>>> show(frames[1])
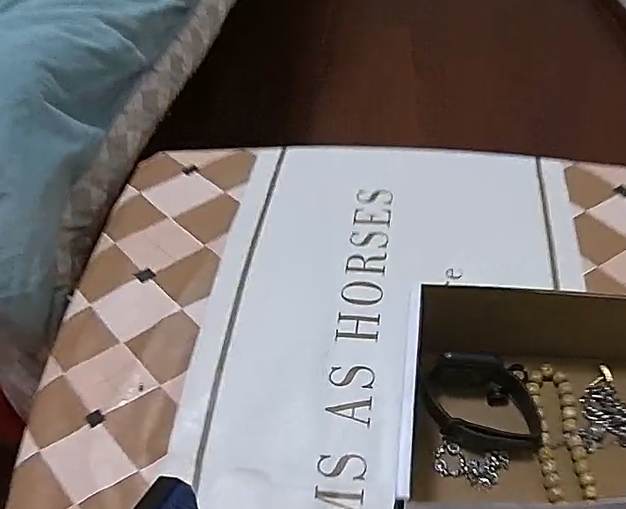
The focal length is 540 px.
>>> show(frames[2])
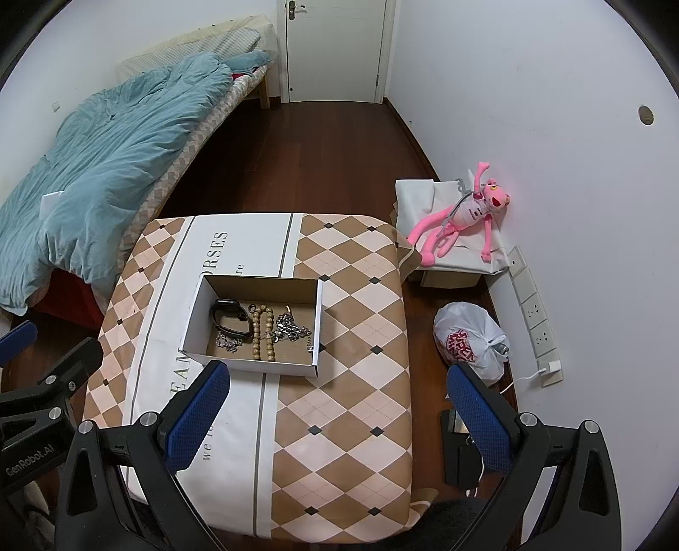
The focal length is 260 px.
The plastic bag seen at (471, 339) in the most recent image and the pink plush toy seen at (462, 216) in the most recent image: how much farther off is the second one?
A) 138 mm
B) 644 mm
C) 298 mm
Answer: A
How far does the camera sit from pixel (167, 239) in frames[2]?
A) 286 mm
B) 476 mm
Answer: B
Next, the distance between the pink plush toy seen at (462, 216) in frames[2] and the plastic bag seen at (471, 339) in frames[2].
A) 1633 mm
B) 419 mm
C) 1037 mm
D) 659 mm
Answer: B
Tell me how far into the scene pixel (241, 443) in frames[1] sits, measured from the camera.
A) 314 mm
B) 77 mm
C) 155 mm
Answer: A
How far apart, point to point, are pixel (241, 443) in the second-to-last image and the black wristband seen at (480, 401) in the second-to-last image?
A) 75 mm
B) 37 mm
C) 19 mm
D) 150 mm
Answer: D
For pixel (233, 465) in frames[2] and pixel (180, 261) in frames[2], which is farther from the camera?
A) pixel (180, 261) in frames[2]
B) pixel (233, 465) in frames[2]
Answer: A
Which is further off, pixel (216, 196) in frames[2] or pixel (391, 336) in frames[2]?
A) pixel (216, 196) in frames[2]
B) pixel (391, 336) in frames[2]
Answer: A
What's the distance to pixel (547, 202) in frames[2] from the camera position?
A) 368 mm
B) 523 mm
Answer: B
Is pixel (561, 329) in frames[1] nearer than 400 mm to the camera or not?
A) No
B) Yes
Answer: B
